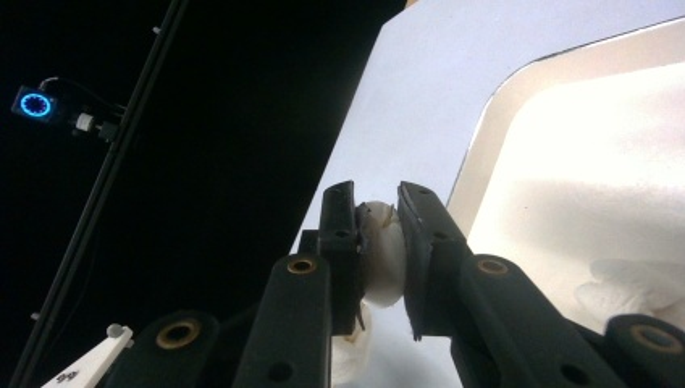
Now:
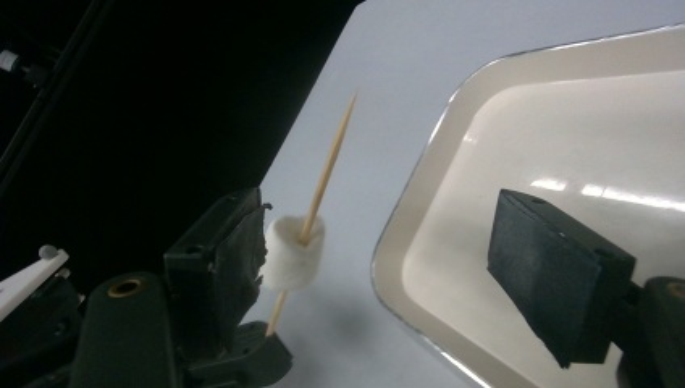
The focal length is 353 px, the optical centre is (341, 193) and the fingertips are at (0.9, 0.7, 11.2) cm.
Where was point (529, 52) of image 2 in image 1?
[559, 54]
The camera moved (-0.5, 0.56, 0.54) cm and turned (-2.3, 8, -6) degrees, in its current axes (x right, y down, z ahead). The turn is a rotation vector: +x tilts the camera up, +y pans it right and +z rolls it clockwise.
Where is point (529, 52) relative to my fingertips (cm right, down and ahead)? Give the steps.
In image 1: (559, 54)
Lens distortion: small, but the point shifts too little to triangulate reliably
Estimated depth ≈ 17.9 cm
Right of the camera = (x − centre x) × depth ÷ focal length = (529 − 341) × 17.9 ÷ 353 = 9.5 cm
Down from the camera = (y − centre y) × depth ÷ focal length = (52 − 193) × 17.9 ÷ 353 = -7.1 cm
Offset = (right, down, depth) − fingertips = (9.5, -7.1, 17.9) − (0.9, 0.7, 11.2) = (8.6, -7.8, 6.7) cm
Between the fingers? no
